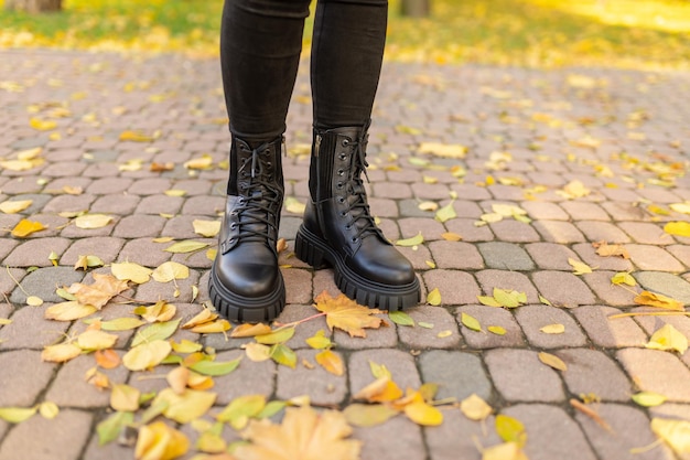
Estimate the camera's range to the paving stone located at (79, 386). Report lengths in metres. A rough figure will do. roughly 1.04 m
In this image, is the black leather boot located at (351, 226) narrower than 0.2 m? yes
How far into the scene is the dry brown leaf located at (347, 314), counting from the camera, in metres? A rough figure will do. roughly 1.18 m
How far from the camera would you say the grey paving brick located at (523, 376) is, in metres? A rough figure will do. roughly 1.09 m
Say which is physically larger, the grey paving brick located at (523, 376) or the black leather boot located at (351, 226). the black leather boot
